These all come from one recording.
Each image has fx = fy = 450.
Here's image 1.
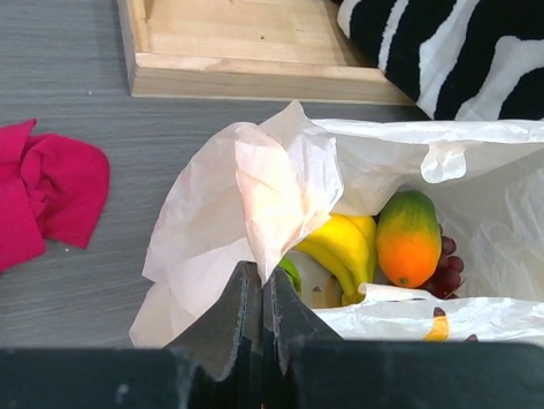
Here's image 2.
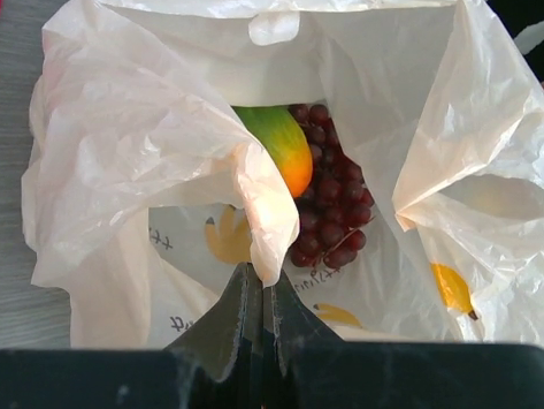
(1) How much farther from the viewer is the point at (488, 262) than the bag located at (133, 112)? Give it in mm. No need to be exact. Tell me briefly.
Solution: Estimated 82 millimeters.
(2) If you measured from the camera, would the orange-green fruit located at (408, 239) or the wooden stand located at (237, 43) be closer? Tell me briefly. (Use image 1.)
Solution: Should be the orange-green fruit.
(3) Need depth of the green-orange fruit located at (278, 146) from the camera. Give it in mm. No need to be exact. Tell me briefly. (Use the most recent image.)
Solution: That's 385 millimeters.
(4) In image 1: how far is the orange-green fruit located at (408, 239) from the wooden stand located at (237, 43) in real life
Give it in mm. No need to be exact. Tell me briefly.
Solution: 306 millimeters
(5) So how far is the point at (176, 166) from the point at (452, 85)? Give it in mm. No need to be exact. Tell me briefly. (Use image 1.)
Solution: roughly 332 millimeters
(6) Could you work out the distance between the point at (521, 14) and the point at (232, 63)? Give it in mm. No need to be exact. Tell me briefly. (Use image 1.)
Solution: It's about 295 millimeters.
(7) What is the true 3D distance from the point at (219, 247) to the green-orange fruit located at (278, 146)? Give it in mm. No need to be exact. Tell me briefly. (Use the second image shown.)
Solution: Best guess: 100 millimeters.
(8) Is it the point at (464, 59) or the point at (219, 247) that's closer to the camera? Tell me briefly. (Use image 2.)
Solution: The point at (464, 59) is the nearer one.
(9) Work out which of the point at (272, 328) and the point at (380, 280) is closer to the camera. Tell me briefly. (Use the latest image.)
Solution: The point at (272, 328) sits closer.
